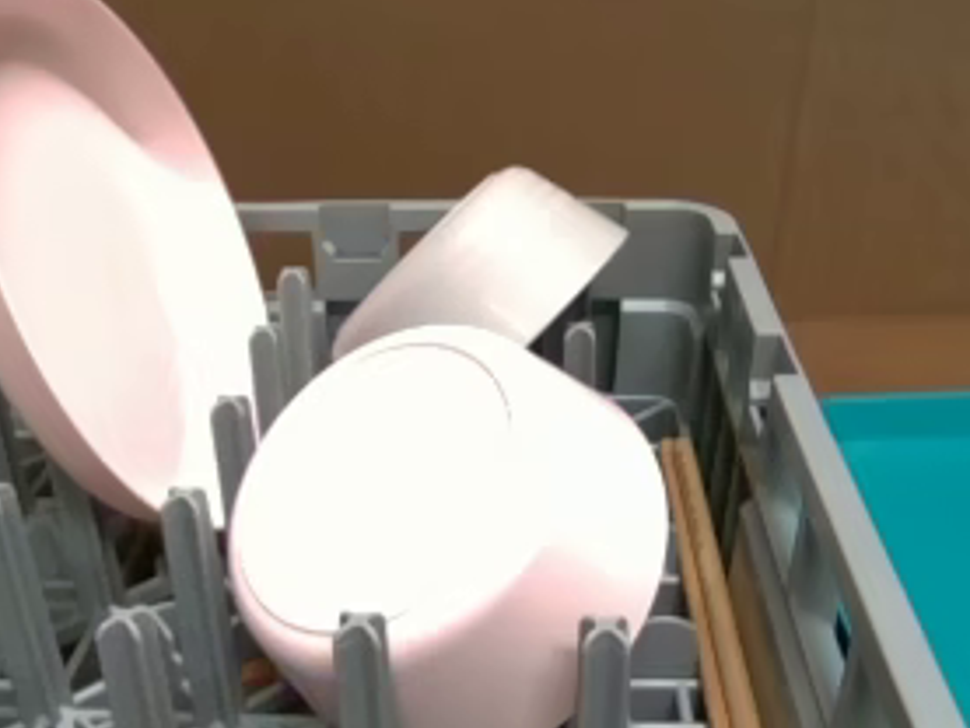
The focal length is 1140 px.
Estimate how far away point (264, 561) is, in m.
0.282
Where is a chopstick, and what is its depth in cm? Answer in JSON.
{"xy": [698, 533], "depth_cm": 38.4}
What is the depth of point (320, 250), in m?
0.471
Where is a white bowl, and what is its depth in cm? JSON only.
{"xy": [449, 505], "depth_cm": 26.4}
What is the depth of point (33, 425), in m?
0.300
